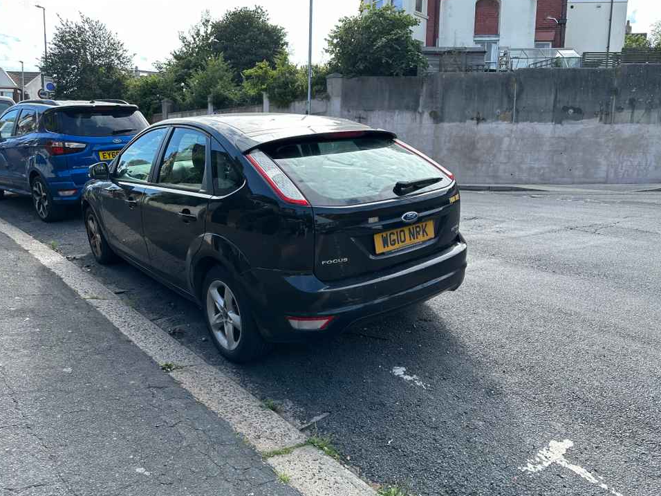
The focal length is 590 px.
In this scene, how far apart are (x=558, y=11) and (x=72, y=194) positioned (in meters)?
27.4

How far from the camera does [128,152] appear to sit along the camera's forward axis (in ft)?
18.7

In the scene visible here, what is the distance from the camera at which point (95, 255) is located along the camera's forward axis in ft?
21.9

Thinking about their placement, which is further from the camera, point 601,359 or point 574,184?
point 574,184

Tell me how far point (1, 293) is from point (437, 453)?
4434 mm

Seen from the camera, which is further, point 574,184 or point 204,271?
point 574,184

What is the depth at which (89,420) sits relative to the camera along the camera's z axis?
3.29m

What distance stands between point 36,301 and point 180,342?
172 cm

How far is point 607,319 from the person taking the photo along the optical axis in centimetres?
480

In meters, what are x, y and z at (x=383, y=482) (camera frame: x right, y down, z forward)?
(0.25, 1.11, 2.79)

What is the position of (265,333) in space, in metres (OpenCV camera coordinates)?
(-0.41, 0.54, 3.74)

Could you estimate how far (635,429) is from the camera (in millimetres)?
3172

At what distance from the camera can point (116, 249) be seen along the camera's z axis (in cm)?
598

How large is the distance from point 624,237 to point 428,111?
12394 millimetres

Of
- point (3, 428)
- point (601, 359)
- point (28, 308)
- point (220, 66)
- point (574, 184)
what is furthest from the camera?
point (220, 66)

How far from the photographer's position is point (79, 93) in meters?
40.9

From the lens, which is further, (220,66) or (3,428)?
(220,66)

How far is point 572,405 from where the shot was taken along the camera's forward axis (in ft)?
11.3

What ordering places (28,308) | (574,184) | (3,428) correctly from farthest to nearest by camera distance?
(574,184)
(28,308)
(3,428)

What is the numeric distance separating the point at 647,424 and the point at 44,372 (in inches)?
145

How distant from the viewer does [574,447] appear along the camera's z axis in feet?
9.91

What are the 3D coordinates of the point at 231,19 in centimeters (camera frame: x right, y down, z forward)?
(-818, -1880, 4864)

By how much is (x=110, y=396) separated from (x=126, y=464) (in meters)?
0.78
